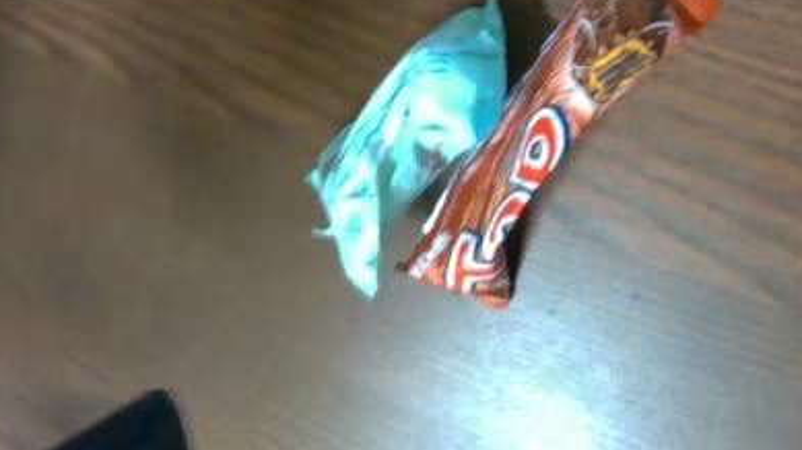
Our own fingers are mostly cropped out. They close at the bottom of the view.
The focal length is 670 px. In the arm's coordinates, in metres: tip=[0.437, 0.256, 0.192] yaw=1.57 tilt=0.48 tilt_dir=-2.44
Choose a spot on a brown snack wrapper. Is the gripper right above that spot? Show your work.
Brown snack wrapper: pixel (644, 7)
Spot straight below the gripper: (654, 243)
Offset right in the image: about -0.002 m
Offset up in the image: about 0.093 m
Image right, in the arm's axes = (cos(yaw), sin(yaw)) = (cos(1.57), sin(1.57)) = (0.001, 1.000)
Image up, in the arm's axes = (-sin(yaw), cos(yaw)) = (-1.000, 0.001)
Move = offset right * image right + offset up * image up = -0.002 * (0.001, 1.000) + 0.093 * (-1.000, 0.001) = (-0.093, -0.002) m
Goal = tip + move = (0.437, 0.256) + (-0.093, -0.002) = (0.344, 0.254) m
Distance to move = sqrt((-0.093)^2 + (-0.002)^2) = 0.093 m
Lined up (within 0.02 m)? 0.093 >= 0.02, so no
